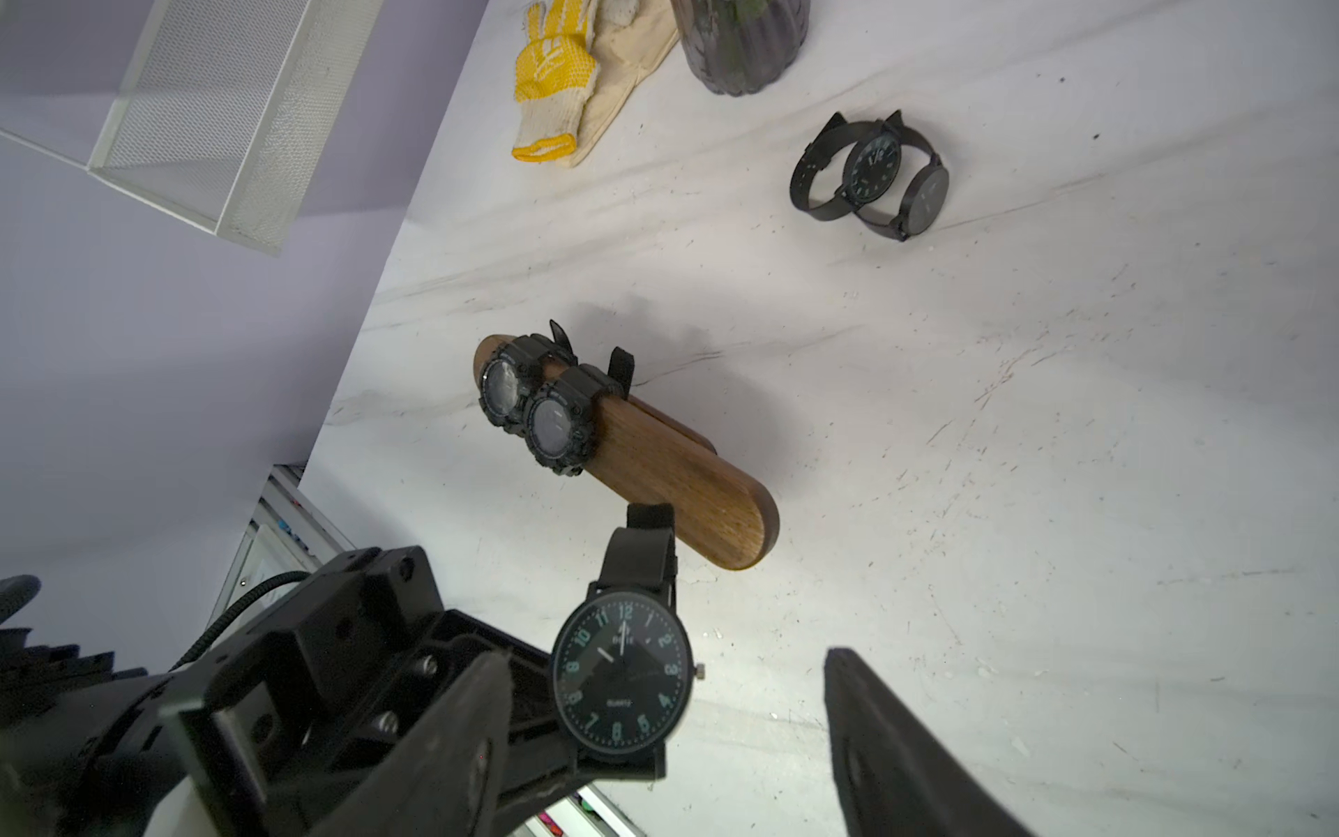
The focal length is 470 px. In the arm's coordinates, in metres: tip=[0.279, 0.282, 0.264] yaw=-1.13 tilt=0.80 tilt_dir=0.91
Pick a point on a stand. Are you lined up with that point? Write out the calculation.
Stand: at (674, 478)
Spot straight below the gripper: (819, 574)
Offset right in the picture: about -0.067 m
Offset up in the picture: about 0.054 m
Picture right, in the arm's axes = (cos(yaw), sin(yaw)) = (cos(-1.13), sin(-1.13)) = (0.427, -0.904)
Picture up, in the arm's axes = (-sin(yaw), cos(yaw)) = (0.904, 0.427)
Move = offset right * picture right + offset up * picture up = -0.067 * (0.427, -0.904) + 0.054 * (0.904, 0.427) = (0.020, 0.084) m
Target = tip + move = (0.279, 0.282) + (0.020, 0.084) = (0.299, 0.366) m
Distance to move = sqrt(0.020^2 + 0.084^2) = 0.086 m
Lined up (within 0.02 m)? 0.086 >= 0.02, so no
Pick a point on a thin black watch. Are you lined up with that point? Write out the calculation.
Thin black watch: at (623, 682)
Spot straight below the gripper: (819, 574)
Offset right in the picture: about -0.027 m
Offset up in the picture: about -0.012 m
Picture right, in the arm's axes = (cos(yaw), sin(yaw)) = (cos(-1.13), sin(-1.13)) = (0.427, -0.904)
Picture up, in the arm's axes = (-sin(yaw), cos(yaw)) = (0.904, 0.427)
Move = offset right * picture right + offset up * picture up = -0.027 * (0.427, -0.904) + (-0.012) * (0.904, 0.427) = (-0.022, 0.019) m
Target = tip + move = (0.279, 0.282) + (-0.022, 0.019) = (0.257, 0.301) m
Distance to move = sqrt((-0.022)^2 + 0.019^2) = 0.029 m
Lined up (within 0.02 m)? 0.029 >= 0.02, so no
